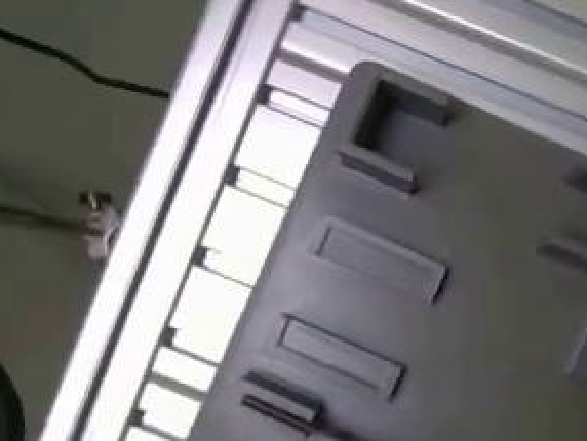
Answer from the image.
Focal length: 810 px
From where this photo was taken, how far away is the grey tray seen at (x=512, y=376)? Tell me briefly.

About 0.344 m.

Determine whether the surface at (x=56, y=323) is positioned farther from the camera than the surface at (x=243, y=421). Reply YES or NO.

YES

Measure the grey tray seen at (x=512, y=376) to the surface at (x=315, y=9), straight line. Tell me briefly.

Just about 0.187 m.

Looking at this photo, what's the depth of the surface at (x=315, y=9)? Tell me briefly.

Approximately 0.382 m.

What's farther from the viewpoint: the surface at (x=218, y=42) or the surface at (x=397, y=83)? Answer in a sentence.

The surface at (x=218, y=42) is deeper.

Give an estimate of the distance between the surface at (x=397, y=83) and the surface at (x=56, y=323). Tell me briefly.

Close to 0.984 m.

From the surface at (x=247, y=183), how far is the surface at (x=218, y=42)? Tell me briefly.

Straight line: 0.065 m.

